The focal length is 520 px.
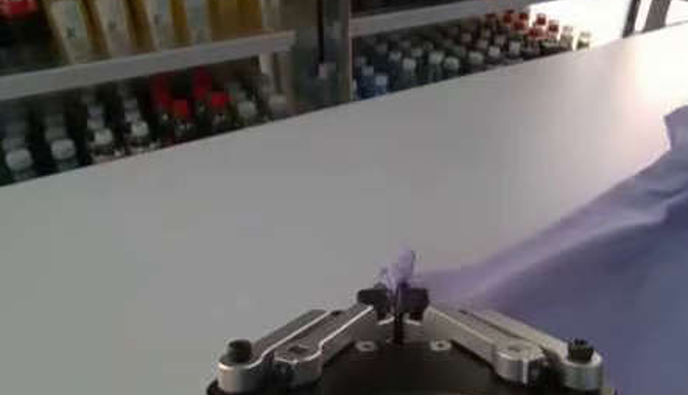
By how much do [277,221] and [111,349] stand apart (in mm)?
156

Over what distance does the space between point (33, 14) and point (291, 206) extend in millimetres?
700

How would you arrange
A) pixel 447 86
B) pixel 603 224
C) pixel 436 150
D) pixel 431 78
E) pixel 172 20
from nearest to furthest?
pixel 603 224 → pixel 436 150 → pixel 447 86 → pixel 172 20 → pixel 431 78

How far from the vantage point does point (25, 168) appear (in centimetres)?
95.6

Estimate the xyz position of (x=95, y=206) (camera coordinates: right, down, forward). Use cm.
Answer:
(-21.3, 0.7, 44.7)

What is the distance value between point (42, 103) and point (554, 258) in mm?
1126

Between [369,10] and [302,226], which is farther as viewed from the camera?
[369,10]

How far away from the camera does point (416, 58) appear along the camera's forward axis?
4.266 feet

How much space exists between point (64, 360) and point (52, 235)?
0.436 feet

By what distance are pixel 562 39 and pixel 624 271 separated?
1326mm

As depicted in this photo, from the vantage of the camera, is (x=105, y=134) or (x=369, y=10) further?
(x=369, y=10)

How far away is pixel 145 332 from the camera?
13.34 inches

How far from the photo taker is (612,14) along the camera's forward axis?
5.382 feet

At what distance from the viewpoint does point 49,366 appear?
31.8cm

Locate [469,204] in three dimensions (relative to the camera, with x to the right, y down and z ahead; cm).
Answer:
(11.0, 0.6, 44.8)

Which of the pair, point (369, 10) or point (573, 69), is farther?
point (369, 10)

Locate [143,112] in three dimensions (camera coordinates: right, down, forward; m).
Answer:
(-0.423, -0.180, 1.092)

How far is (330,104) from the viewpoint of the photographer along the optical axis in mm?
1087

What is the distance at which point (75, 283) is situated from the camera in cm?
37.4

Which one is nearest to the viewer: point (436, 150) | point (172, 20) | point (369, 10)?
point (436, 150)

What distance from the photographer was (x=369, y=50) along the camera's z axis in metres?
1.336

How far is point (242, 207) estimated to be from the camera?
17.59 inches

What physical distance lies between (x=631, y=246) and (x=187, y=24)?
0.881m
